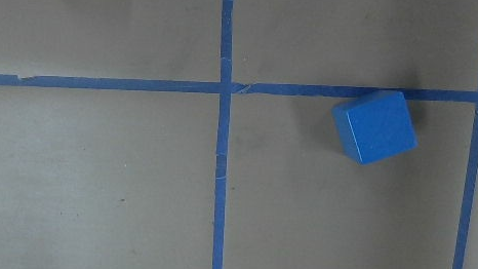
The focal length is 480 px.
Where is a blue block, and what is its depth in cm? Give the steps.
Position in the image: (374, 126)
Endpoints: (339, 138), (410, 115)
Apparent size = sqrt((410 - 339)^2 + (138 - 115)^2) = 75 px
Real size ≈ 6.3 cm
Distance = focal length * real size / apparent size = 480 * 6.3 / 75 = 40.3 cm
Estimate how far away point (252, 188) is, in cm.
45.3
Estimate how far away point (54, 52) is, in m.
0.431
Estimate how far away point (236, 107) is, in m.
0.439
